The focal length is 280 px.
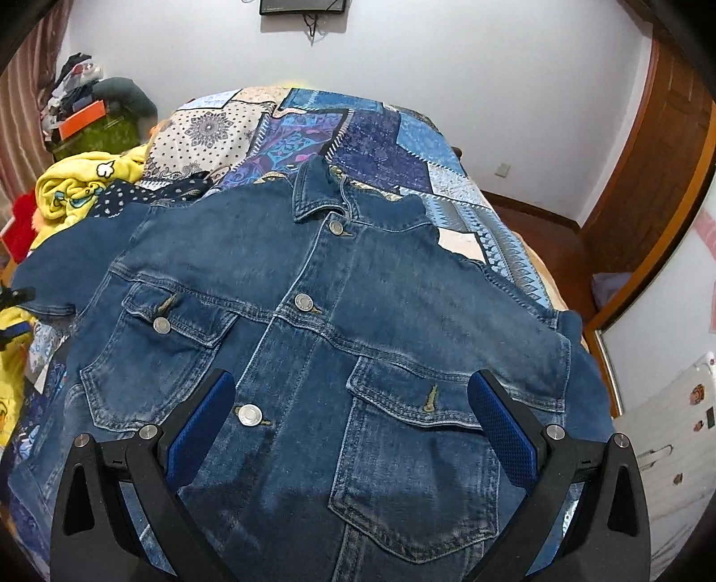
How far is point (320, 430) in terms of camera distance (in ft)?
0.55

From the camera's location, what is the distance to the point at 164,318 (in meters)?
0.20

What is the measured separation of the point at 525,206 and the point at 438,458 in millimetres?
1948

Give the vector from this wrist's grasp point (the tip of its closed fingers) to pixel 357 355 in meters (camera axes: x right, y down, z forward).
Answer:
(0.006, 0.010, 0.084)

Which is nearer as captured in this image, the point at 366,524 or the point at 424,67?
the point at 366,524

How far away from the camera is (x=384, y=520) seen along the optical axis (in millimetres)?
118

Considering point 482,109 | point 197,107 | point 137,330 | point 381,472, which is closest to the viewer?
point 381,472

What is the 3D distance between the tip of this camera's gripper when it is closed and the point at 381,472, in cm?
8.1

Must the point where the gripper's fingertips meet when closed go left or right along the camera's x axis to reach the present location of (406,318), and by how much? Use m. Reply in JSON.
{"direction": "right", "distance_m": 0.050}

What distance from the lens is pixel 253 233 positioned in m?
0.27

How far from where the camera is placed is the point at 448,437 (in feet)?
0.57

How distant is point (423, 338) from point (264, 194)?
0.780 ft

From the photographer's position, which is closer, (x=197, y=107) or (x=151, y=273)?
(x=151, y=273)

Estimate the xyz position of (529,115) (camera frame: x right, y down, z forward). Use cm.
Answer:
(103.4, -103.4, 107.4)

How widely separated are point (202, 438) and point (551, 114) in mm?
1922

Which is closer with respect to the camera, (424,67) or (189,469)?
(189,469)

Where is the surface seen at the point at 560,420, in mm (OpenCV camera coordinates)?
(189, 111, 173)

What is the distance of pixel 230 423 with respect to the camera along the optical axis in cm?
15.5

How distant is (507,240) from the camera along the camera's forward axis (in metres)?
0.36

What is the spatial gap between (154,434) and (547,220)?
2262 mm

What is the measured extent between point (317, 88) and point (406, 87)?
1.481ft

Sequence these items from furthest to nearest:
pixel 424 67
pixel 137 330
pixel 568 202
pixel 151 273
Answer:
pixel 568 202 > pixel 424 67 > pixel 151 273 > pixel 137 330

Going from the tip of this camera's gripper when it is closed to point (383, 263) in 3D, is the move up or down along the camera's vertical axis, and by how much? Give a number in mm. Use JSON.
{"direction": "up", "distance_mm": 68}

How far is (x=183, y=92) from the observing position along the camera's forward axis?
1017 millimetres

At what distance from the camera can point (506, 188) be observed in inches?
58.98

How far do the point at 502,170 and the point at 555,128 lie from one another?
495 mm

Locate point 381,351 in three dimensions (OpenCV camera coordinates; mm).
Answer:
(26, 45, 219)
